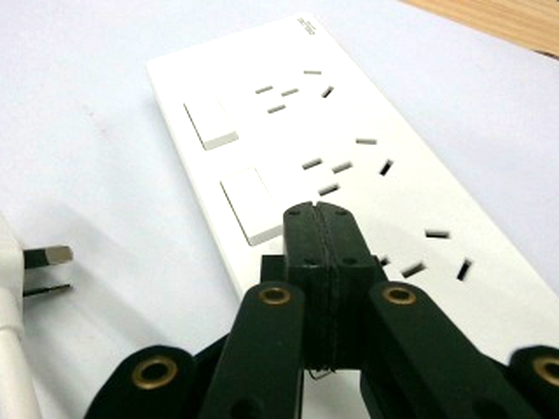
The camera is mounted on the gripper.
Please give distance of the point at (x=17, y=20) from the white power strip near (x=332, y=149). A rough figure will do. 23 cm
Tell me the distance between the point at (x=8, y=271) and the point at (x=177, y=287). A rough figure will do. 5 cm
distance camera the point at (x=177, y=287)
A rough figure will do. 14 cm
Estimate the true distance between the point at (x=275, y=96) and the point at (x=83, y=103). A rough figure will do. 11 cm
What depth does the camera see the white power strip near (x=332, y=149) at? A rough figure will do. 14 cm
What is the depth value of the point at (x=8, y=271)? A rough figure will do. 11 cm
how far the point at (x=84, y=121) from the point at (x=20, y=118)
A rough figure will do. 3 cm
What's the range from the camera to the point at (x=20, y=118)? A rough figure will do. 19 cm
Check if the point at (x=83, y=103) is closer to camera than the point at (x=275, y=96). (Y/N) N
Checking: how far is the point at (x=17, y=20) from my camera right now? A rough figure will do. 24 cm
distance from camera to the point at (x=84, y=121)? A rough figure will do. 19 cm
